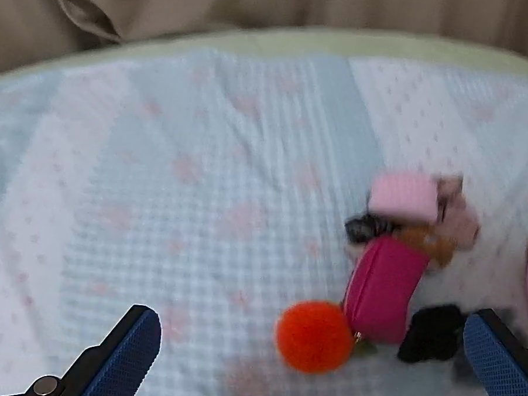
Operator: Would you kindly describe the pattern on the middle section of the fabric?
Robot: Light blue and white checks with pink spots
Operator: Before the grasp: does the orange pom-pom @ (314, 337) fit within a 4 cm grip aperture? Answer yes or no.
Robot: No.
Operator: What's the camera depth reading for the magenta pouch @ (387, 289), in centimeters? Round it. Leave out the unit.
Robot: 33
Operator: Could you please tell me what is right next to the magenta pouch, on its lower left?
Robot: A fuzzy orange pom-pom is next to the magenta pouch.
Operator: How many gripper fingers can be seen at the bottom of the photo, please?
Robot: Two gripper fingers
